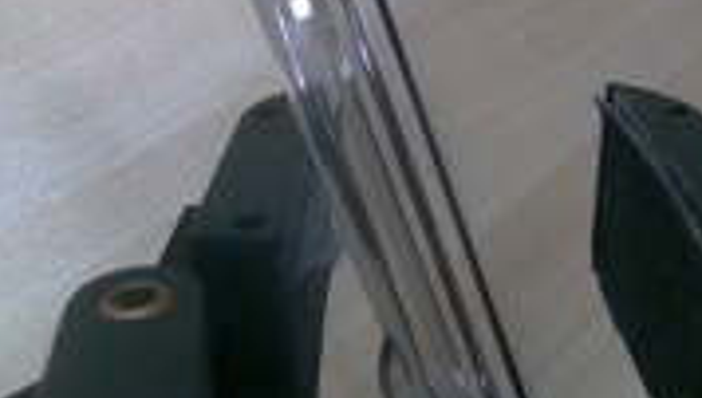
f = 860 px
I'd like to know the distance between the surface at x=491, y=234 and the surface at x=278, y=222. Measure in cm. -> 7
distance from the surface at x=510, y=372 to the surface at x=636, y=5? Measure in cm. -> 9
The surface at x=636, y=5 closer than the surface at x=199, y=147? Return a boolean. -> False
